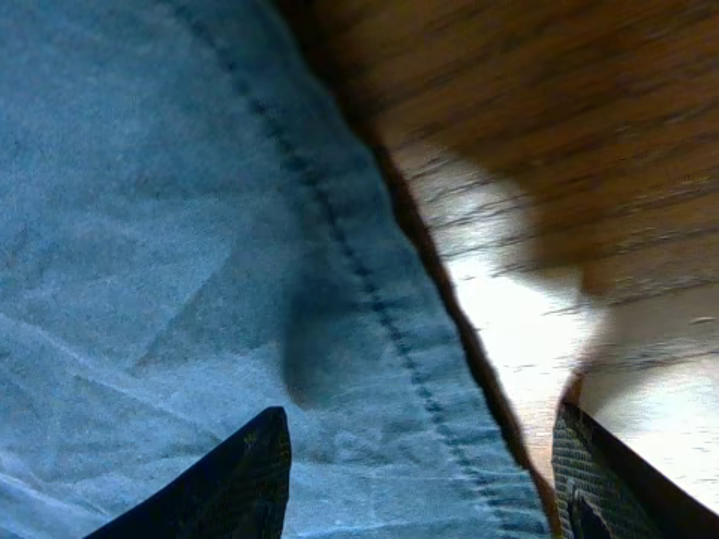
Do the fingers need to come up or go down in the wrist cam's view to aim at the stitched hem located at [397, 342]? Use a full sentence.
Going by the hand-eye camera, the hand must shift toward the stitched hem located at [397, 342] up.
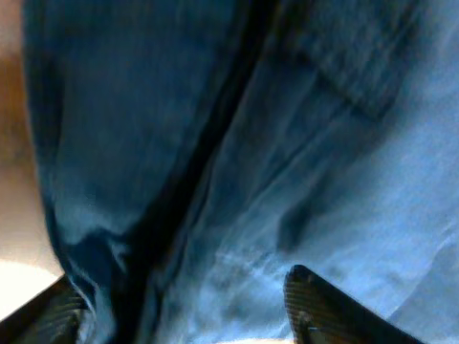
Do the fingers need to come up or go down in the wrist cam's view to aim at the denim located at [187, 191]? Use a full sentence.
Going by the hand-eye camera, the hand must shift toward the denim located at [187, 191] up.
